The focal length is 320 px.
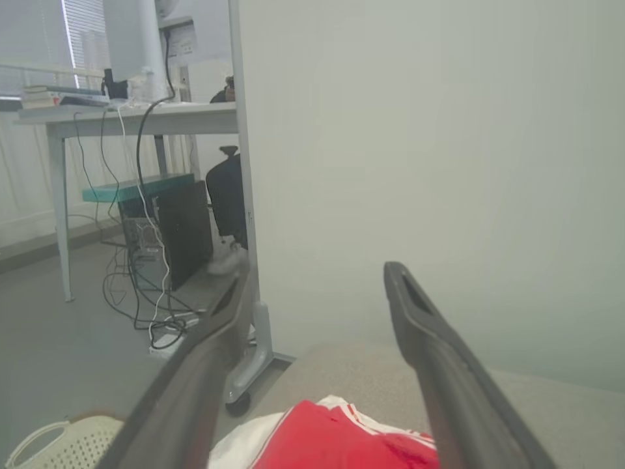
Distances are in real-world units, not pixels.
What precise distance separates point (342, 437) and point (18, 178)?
247.3cm

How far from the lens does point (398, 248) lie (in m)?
0.707

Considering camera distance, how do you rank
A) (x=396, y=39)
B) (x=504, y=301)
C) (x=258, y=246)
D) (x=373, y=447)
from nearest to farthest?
1. (x=373, y=447)
2. (x=396, y=39)
3. (x=504, y=301)
4. (x=258, y=246)

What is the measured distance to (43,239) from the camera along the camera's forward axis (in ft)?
6.750

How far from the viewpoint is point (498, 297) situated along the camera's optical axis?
2.123ft

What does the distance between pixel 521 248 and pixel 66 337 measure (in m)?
1.518

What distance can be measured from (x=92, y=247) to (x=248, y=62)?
2059 mm

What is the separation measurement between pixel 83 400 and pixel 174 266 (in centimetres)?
71.5

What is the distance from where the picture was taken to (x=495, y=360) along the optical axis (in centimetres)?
67.9

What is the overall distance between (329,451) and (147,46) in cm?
107.6

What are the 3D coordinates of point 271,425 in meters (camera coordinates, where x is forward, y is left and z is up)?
(0.371, 0.049, -0.229)

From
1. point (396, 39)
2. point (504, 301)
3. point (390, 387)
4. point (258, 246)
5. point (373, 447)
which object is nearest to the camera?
point (373, 447)

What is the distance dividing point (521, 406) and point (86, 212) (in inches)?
102.03

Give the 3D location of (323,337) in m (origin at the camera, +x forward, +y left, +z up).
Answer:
(0.851, -0.031, -0.278)

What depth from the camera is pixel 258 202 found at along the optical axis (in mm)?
817

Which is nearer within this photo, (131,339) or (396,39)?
(396,39)

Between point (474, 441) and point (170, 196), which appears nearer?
point (474, 441)

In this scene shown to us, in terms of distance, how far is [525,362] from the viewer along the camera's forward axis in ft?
2.154

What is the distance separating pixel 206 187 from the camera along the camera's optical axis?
6.045 feet

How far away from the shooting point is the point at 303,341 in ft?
2.917

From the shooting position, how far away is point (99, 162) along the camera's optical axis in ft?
7.822

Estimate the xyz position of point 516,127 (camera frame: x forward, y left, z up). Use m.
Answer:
(0.561, -0.366, 0.191)

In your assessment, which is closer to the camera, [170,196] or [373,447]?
[373,447]
